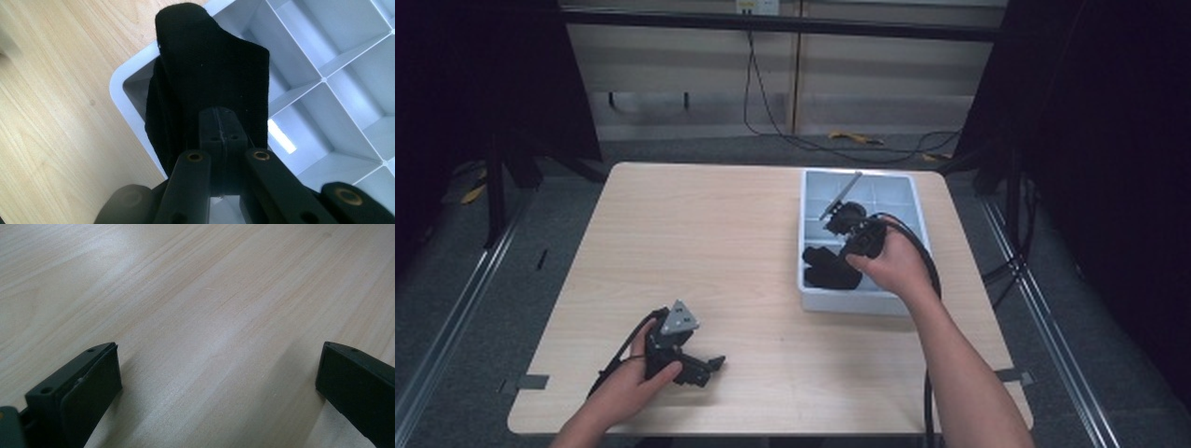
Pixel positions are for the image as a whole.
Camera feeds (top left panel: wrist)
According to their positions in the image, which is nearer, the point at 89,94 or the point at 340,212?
the point at 340,212

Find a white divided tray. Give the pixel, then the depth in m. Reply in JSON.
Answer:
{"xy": [121, 93], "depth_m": 0.124}

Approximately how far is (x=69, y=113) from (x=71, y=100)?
0.045 ft

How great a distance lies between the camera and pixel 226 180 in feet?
0.261

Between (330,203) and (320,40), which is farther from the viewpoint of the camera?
(320,40)

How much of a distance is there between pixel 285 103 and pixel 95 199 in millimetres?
204

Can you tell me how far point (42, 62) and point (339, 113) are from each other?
0.920ft

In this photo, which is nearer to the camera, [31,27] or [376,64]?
[376,64]

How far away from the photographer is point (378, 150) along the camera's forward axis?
0.157 meters

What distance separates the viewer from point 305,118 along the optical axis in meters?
0.197

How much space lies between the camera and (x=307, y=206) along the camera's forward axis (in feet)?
0.159

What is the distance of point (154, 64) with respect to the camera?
0.115 meters

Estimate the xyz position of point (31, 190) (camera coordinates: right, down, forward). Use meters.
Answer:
(-0.173, 0.083, 0.211)

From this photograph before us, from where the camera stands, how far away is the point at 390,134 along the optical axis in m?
0.168

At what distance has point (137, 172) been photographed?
20.6 centimetres

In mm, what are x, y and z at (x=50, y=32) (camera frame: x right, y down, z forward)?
(-152, -82, 208)

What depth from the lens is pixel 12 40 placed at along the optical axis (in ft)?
0.691

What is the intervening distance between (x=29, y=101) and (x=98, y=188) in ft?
0.381
